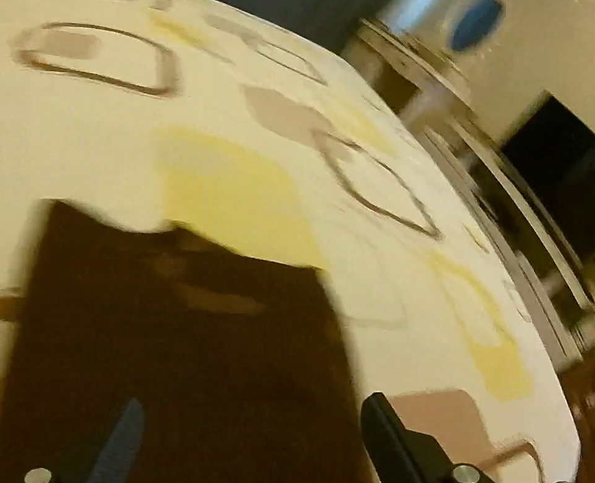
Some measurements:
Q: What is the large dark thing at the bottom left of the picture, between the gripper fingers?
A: A dark brown piece of fabric
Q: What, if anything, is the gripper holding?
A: Nothing clearly held
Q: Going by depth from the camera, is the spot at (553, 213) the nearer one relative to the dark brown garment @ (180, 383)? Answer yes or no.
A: no
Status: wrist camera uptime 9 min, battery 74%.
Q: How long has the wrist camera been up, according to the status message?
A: 9 min
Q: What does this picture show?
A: A tilted, blurry view of a dark brown piece of fabric on a cream sheet patterned with yellow and brown rounded shapes, with furniture in the background.
